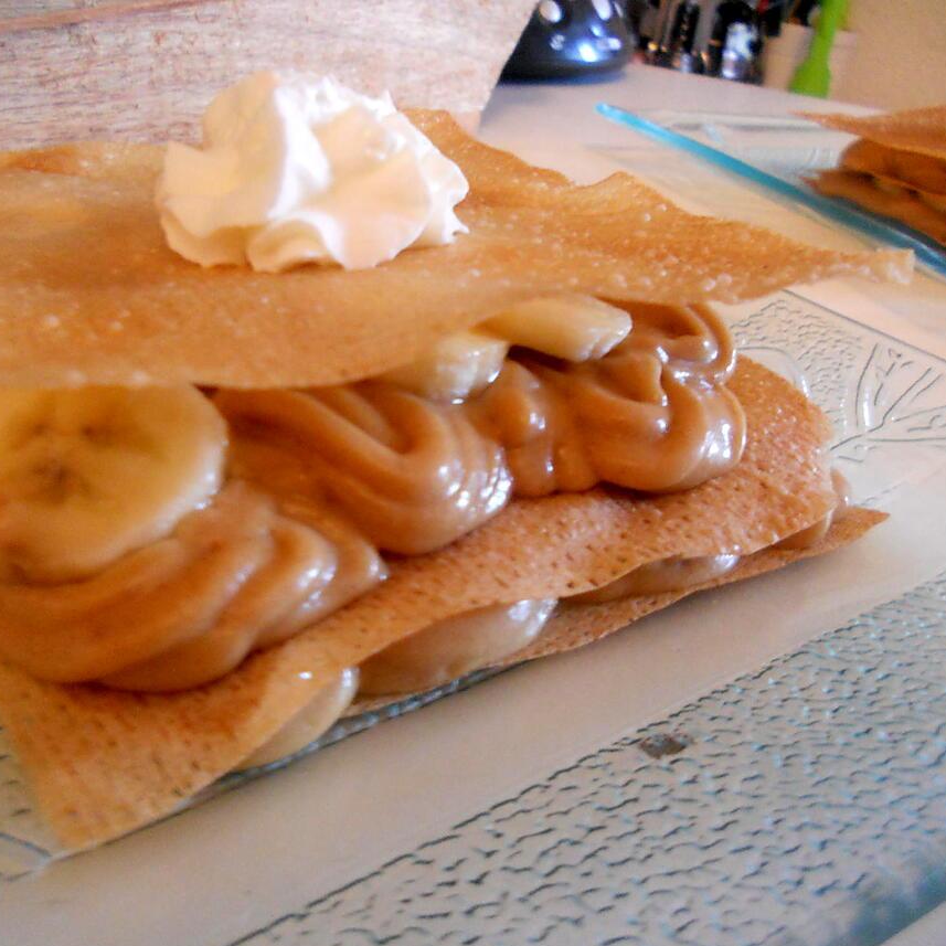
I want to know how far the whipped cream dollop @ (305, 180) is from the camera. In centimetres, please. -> Looks like 15.3 cm.
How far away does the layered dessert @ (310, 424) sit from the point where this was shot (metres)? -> Somewhere near 0.142 m.
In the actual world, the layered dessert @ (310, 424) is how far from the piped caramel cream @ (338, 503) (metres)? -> The distance is about 0.009 m.
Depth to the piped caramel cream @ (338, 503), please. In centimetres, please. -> Its depth is about 14.2 cm.
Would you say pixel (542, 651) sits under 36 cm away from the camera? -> yep
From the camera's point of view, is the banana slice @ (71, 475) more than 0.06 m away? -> yep
